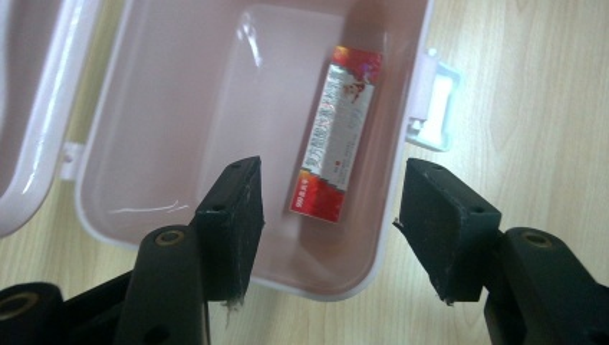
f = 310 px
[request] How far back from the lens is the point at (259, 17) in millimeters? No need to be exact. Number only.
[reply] 289
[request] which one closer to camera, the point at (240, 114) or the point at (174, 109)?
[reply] point at (174, 109)
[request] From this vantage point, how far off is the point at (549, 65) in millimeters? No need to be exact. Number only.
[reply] 267
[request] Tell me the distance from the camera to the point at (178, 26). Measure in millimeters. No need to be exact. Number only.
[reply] 210
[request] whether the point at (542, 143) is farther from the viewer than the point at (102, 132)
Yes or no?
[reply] yes
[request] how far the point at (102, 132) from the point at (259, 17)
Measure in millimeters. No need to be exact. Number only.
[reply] 185
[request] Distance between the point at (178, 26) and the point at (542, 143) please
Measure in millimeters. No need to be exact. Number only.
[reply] 301
